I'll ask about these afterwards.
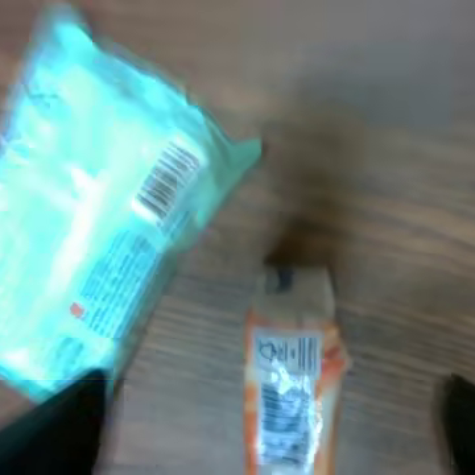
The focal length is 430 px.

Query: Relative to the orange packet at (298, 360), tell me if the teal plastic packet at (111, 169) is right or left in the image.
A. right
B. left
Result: B
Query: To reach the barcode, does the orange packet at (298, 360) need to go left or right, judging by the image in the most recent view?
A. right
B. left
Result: B
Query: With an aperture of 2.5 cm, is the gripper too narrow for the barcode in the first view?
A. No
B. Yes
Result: A
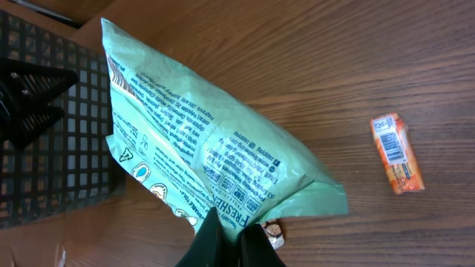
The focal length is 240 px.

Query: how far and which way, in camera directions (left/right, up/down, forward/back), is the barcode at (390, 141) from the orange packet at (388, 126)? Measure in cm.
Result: right 0.1 cm, down 1.4 cm, back 0.1 cm
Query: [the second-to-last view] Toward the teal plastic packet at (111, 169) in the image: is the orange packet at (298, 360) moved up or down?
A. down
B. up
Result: B
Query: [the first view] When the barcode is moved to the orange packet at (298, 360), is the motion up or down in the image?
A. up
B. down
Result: B
